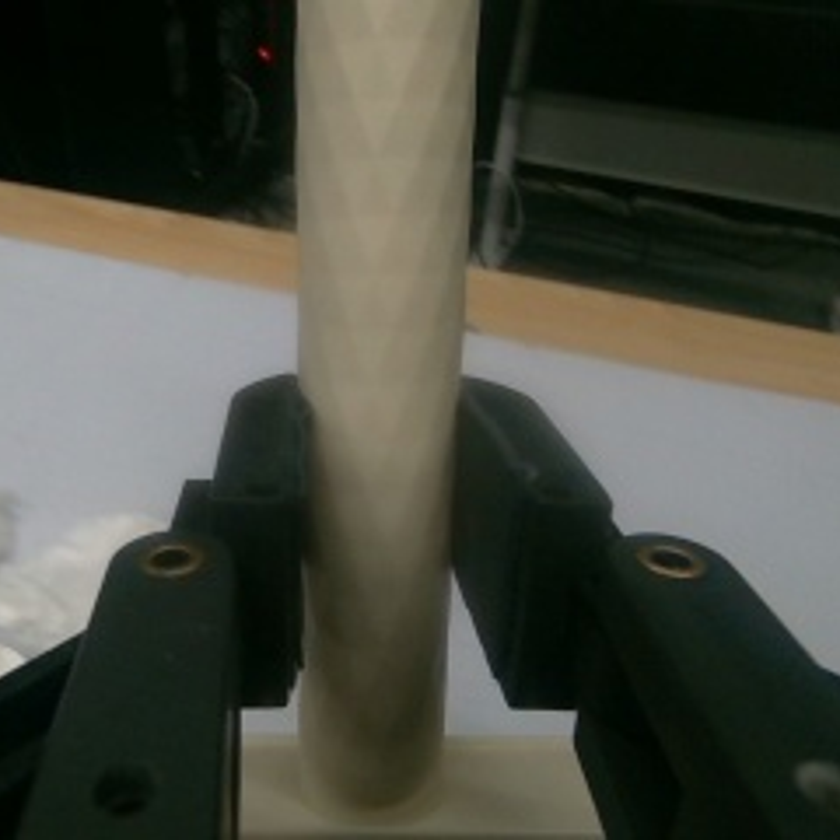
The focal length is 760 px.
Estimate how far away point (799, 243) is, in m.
1.50
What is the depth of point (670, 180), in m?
1.46
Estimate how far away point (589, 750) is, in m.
0.08
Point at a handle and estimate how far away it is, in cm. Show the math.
Pixel: (379, 351)
Endpoints: (309, 404), (453, 404)
Span in pixels = 453 - 309 = 144 px
True span: about 1.8 cm
Depth = focal length * true span / span in pixels = 760 * 1.8 / 144 = 9.5 cm
